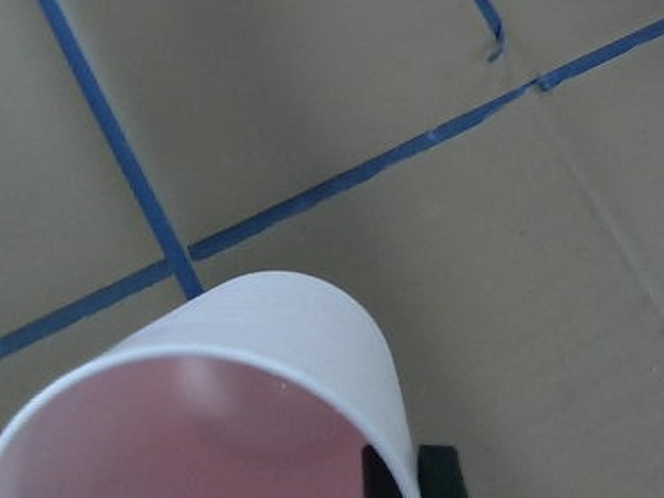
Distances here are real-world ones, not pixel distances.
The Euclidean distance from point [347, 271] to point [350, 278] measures 0.4 centimetres.
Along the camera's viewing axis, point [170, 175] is 45.9 centimetres out.
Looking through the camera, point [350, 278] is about 46.0 centimetres away.
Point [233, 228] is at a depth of 45.7 centimetres.
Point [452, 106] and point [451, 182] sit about 5.0 centimetres from each other.
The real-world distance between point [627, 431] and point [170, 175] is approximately 29.5 centimetres.
